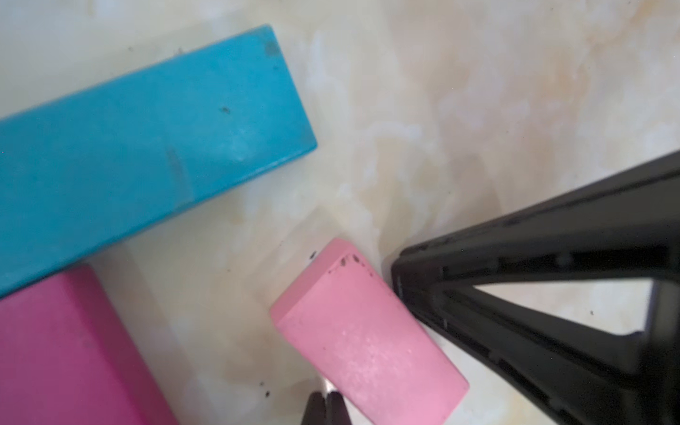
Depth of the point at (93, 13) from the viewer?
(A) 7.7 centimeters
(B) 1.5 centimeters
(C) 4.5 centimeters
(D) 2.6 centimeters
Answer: (A)
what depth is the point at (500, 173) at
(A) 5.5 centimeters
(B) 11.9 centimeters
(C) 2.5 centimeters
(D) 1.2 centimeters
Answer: (B)
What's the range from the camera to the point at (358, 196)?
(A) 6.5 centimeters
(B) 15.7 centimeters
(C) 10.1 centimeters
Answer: (C)
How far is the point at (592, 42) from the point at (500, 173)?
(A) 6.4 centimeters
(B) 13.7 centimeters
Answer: (A)
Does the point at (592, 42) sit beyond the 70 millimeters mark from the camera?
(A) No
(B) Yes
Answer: (B)
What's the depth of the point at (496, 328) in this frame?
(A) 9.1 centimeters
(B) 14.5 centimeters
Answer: (A)
